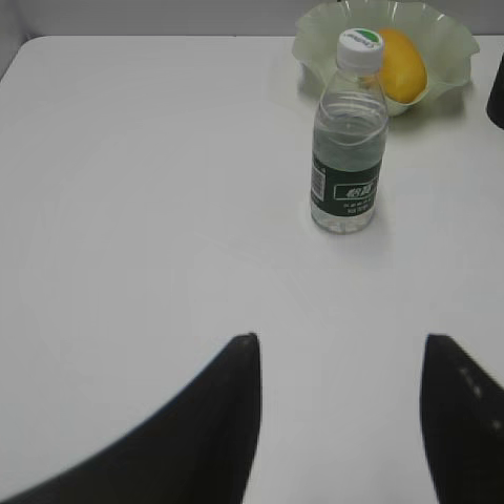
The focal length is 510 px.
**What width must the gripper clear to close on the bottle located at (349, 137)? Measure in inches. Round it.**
2 inches

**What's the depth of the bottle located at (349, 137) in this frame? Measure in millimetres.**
384 millimetres

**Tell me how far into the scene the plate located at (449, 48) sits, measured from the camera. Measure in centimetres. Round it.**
61 centimetres

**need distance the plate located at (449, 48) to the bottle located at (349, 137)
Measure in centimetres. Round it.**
30 centimetres

